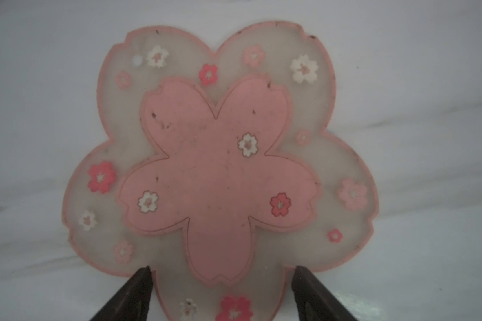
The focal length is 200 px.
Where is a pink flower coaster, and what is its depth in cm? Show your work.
Pixel: (220, 192)
Endpoints: (94, 266), (332, 68)
Apparent span = √((332 − 94)² + (266 − 68)²) = 310 px
Real span ≈ 15.5 cm
Distance = focal length × real span / apparent span = 200 × 15.5 / 310 = 10.0 cm
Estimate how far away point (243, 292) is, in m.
0.097
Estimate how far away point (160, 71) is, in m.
0.101
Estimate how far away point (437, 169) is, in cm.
9.9
